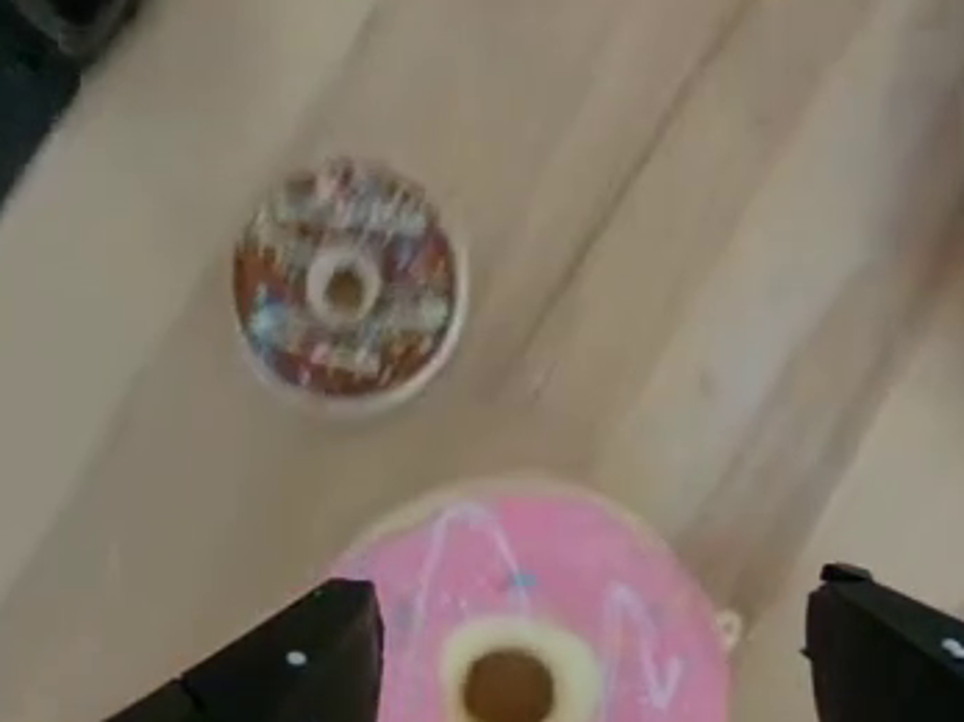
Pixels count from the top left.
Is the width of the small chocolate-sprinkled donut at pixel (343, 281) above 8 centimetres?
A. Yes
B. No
B
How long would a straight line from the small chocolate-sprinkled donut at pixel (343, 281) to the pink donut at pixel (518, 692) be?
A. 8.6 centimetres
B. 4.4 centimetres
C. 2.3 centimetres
A
